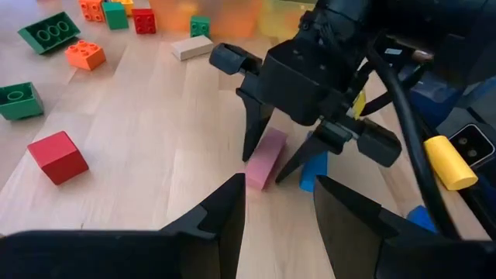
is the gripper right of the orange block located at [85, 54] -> yes
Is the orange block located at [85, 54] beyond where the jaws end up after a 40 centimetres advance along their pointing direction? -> no
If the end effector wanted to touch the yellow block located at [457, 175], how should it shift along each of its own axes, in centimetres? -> Measured from the fingertips in gripper coordinates, the yellow block located at [457, 175] lies 22.0 centimetres to the right, 7.4 centimetres down and 15.1 centimetres forward.
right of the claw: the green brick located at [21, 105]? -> no
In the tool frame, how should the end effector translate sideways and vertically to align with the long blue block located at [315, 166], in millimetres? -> The gripper should go 59 millimetres to the right and 59 millimetres down.
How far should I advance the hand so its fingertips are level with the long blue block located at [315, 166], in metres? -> Estimated 0.144 metres.
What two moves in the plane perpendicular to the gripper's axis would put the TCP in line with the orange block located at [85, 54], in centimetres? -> To center the orange block located at [85, 54] on the tool axis, the gripper moves 22.4 centimetres to the left and 5.2 centimetres up.
